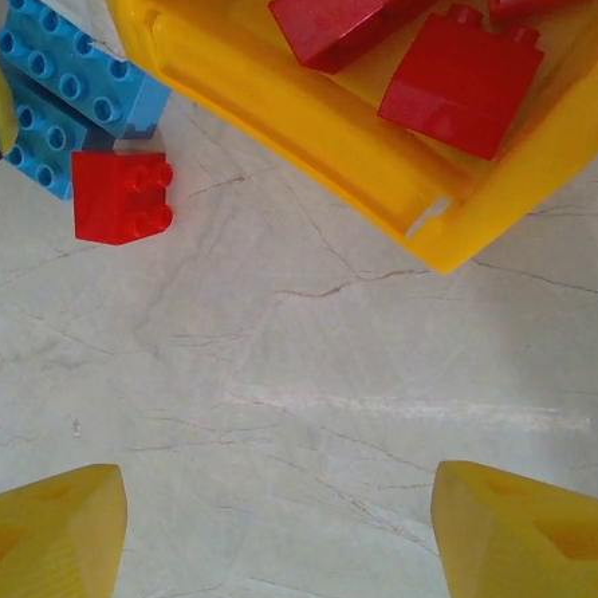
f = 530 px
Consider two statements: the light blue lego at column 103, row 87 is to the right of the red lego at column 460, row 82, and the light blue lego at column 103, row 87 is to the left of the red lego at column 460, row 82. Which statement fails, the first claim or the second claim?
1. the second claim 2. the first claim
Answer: 2
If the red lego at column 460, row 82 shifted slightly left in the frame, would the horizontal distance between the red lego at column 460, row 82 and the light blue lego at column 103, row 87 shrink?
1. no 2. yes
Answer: 2
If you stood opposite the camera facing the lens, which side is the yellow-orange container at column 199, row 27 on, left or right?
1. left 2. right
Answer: 2
